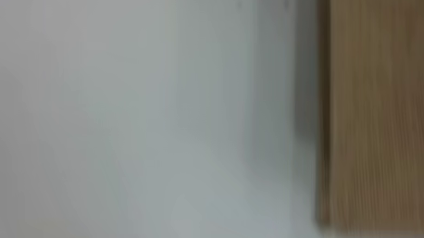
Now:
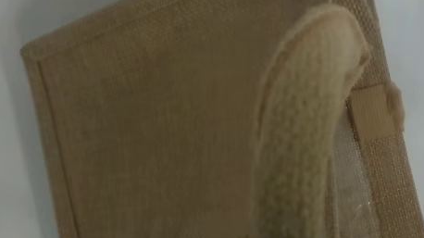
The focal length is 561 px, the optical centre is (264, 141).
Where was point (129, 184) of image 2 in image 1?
out of view
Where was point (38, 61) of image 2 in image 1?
out of view
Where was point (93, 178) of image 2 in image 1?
out of view
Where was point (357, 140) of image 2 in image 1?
out of view
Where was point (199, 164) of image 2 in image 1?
out of view
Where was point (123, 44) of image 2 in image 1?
out of view
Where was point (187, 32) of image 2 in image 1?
out of view
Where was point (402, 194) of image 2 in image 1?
out of view
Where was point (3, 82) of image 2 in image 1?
out of view
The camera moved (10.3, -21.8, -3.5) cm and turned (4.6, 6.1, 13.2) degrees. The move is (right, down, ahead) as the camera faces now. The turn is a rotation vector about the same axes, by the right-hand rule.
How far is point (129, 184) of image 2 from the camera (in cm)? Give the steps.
Same point in image 1: out of view, so can't triangulate
Depth by eye ≈ 40.5 cm
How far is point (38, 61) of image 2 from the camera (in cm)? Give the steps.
Same point in image 1: out of view, so can't triangulate
Depth by eye ≈ 42.4 cm
